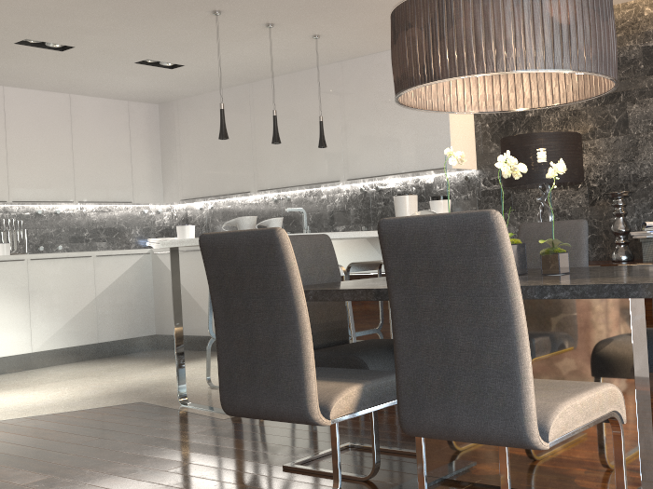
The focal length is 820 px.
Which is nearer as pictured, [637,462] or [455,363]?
[455,363]

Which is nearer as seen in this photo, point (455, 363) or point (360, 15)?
point (455, 363)

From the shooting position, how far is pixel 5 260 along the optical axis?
7.43 metres

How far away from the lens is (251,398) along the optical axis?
2477 millimetres

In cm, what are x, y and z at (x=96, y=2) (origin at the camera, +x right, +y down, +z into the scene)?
(-140, -150, 532)

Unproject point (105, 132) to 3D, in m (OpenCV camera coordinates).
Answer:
(-2.12, -1.10, 8.44)

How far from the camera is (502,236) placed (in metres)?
1.82

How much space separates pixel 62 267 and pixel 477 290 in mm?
6478

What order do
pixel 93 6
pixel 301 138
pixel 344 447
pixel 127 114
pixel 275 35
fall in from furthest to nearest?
1. pixel 127 114
2. pixel 301 138
3. pixel 275 35
4. pixel 93 6
5. pixel 344 447

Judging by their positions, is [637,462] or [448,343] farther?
[637,462]

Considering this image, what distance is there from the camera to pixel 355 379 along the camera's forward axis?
8.35 ft

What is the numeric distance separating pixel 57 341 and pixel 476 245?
21.3 feet

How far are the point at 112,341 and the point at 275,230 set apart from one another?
20.3 feet

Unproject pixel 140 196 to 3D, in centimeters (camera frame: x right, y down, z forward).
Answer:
(-185, -49, 869)

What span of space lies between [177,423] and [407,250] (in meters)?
2.97

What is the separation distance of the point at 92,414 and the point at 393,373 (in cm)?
302

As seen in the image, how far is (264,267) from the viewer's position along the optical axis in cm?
237

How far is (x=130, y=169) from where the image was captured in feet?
28.3

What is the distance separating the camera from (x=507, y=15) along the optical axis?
2.49 meters

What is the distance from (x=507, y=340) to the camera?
1.86 meters

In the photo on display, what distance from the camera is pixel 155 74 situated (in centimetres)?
742

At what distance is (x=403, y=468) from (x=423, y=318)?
1.46 meters

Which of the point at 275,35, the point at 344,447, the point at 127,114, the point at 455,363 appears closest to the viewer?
the point at 455,363
